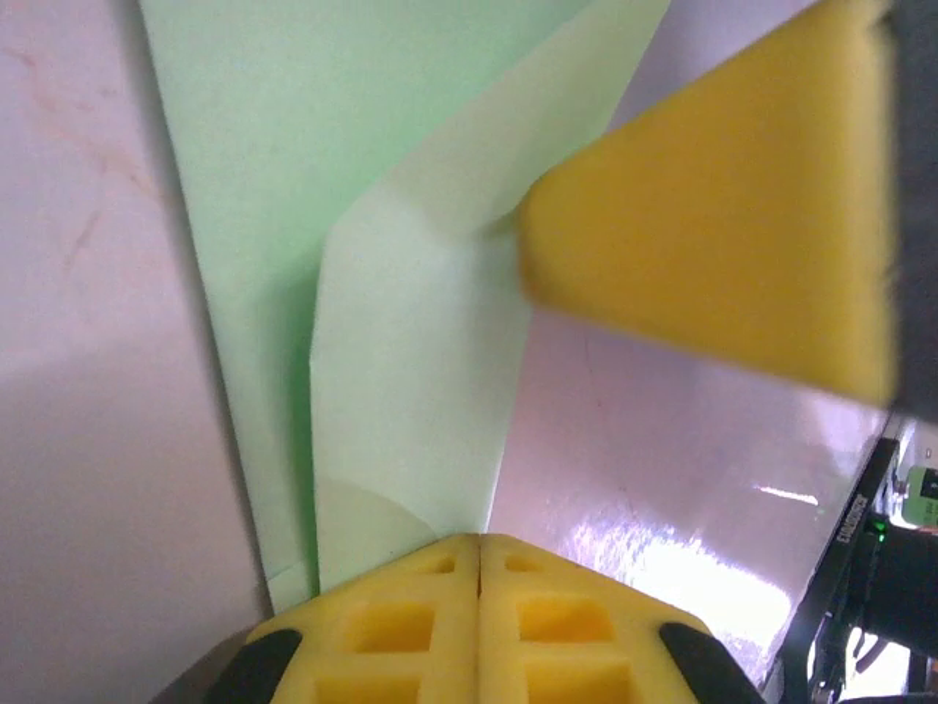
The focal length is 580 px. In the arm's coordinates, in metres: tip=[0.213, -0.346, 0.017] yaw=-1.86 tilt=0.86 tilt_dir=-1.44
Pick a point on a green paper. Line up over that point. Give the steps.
Green paper: pixel (298, 99)
Going straight down, the gripper lands at: (457, 555)
Gap right in the picture ≈ -0.027 m
Gap up in the picture ≈ 0.068 m
Picture right, in the arm's axes = (cos(yaw), sin(yaw)) = (cos(-1.86), sin(-1.86)) = (-0.285, -0.958)
Picture up, in the arm's axes = (-sin(yaw), cos(yaw)) = (0.958, -0.285)
Move = gap right × picture right + gap up × picture up = -0.027 × (-0.285, -0.958) + 0.068 × (0.958, -0.285) = (0.073, 0.006) m
Goal = tip + move = (0.213, -0.346) + (0.073, 0.006) = (0.286, -0.340) m
Distance to move = √(0.073² + 0.006²) = 0.073 m
Lined up already (within 0.02 m)? 0.073 ≥ 0.02, so no
